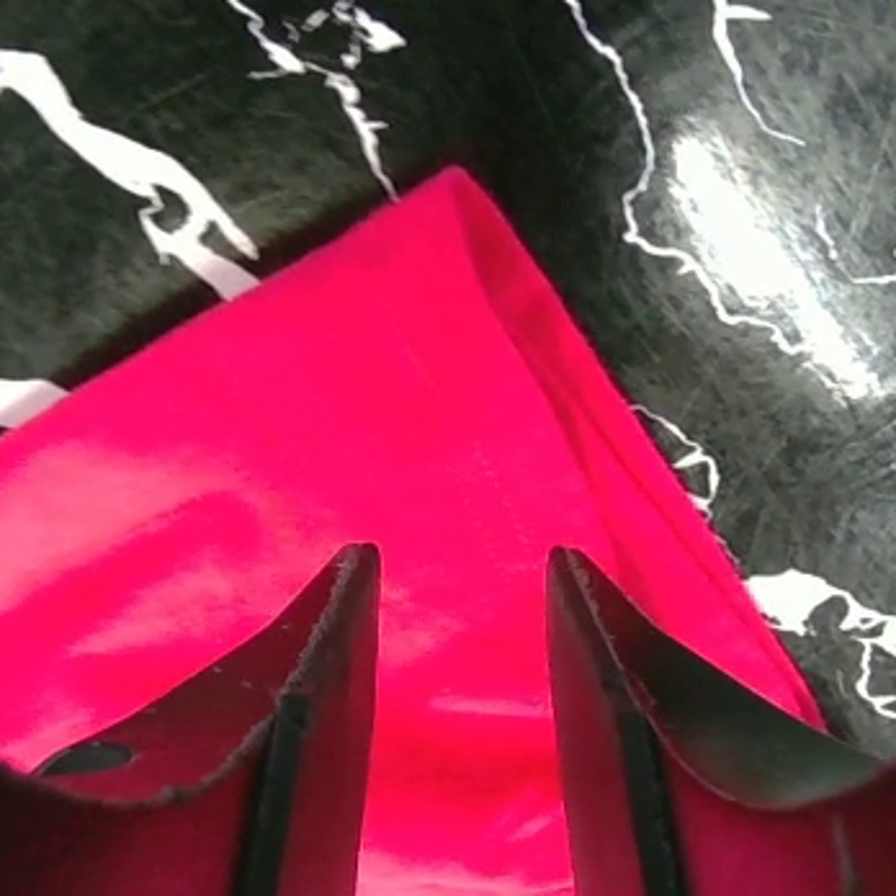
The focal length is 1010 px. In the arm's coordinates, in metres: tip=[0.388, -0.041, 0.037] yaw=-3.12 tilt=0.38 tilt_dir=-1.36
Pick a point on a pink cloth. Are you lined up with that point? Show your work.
Pink cloth: at (405, 397)
Where the gripper would land: (471, 490)
Offset right in the image ~ -0.011 m
Offset up in the image ~ 0.017 m
Image right, in the arm's axes = (cos(yaw), sin(yaw)) = (cos(-3.12), sin(-3.12)) = (-1.000, -0.022)
Image up, in the arm's axes = (-sin(yaw), cos(yaw)) = (0.022, -1.000)
Move = offset right * image right + offset up * image up = -0.011 * (-1.000, -0.022) + 0.017 * (0.022, -1.000) = (0.011, -0.017) m
New position = tip + move = (0.388, -0.041) + (0.011, -0.017) = (0.399, -0.058) m
Length of the move = sqrt(0.011**2 + (-0.017)**2) = 0.02025 m
Lined up (within 0.02 m)? 0.02025 >= 0.02, so no
